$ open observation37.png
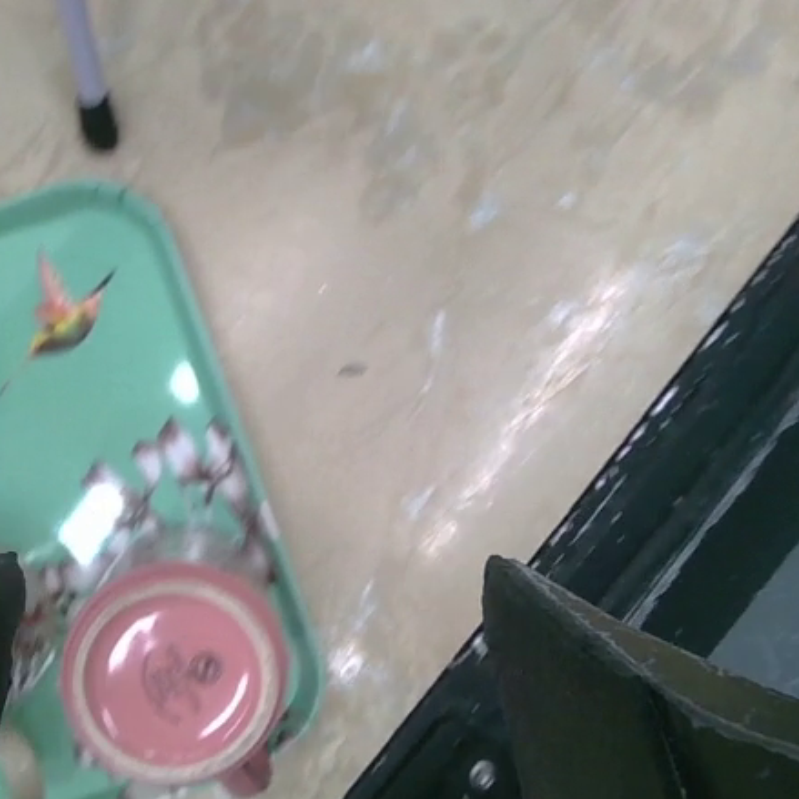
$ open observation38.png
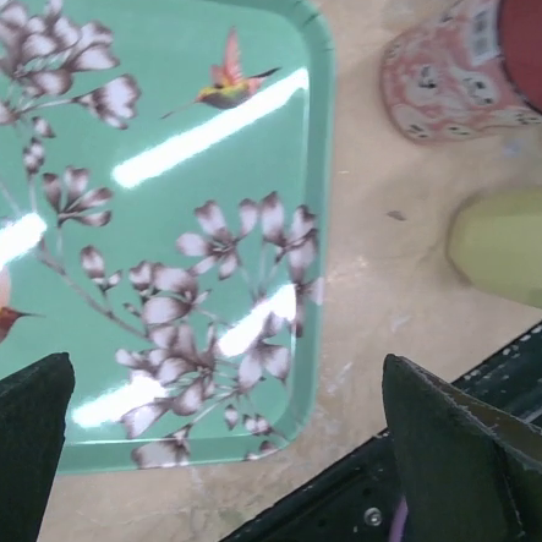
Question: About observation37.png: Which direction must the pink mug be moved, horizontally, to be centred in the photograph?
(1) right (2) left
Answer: 1

